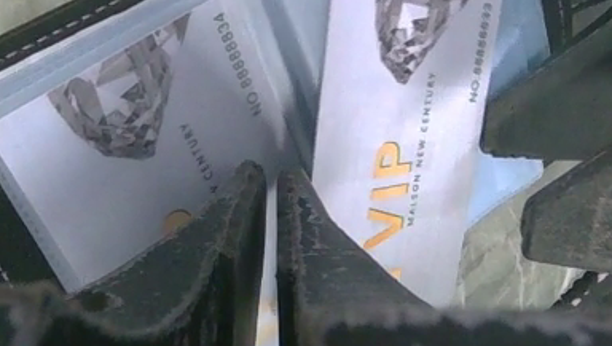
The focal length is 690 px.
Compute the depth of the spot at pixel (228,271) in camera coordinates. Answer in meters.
Roughly 0.092 m from the viewpoint.
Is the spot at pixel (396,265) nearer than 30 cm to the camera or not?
Yes.
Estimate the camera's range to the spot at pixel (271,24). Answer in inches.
5.5 in from the camera.
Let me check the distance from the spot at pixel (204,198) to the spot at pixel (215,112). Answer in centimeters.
Approximately 1.9 cm.
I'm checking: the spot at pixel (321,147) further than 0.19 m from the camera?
No.
